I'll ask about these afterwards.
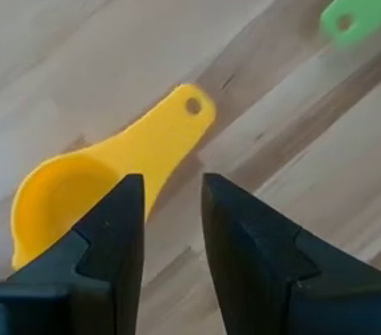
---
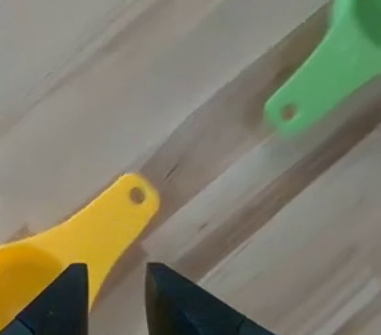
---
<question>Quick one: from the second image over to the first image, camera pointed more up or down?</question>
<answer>Down</answer>
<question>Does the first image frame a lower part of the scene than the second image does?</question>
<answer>Yes</answer>
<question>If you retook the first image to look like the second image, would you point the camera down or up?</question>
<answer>Up</answer>
